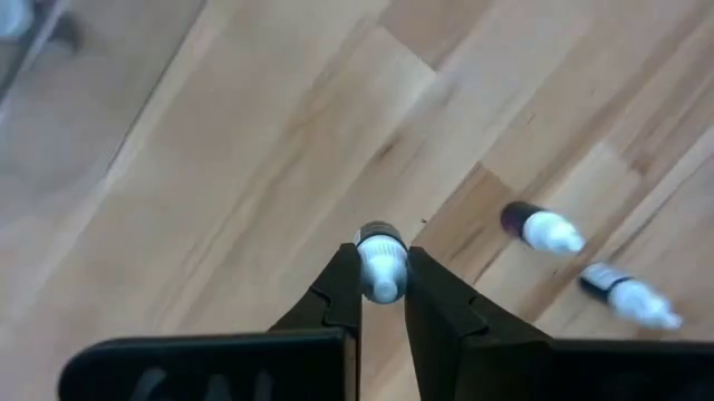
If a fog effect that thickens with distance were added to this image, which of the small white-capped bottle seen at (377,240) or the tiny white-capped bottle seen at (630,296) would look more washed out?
the tiny white-capped bottle
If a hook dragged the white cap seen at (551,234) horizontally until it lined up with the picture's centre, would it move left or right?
left
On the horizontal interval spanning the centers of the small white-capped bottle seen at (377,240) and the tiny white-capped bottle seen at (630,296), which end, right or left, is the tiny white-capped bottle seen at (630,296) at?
right
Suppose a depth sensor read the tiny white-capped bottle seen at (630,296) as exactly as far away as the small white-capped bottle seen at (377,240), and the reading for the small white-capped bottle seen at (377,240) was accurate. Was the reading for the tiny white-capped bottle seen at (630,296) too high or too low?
too low
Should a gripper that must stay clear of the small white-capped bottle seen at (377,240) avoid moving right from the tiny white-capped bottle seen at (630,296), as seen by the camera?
no
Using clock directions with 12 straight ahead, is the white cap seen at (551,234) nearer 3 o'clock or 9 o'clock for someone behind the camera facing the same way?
3 o'clock
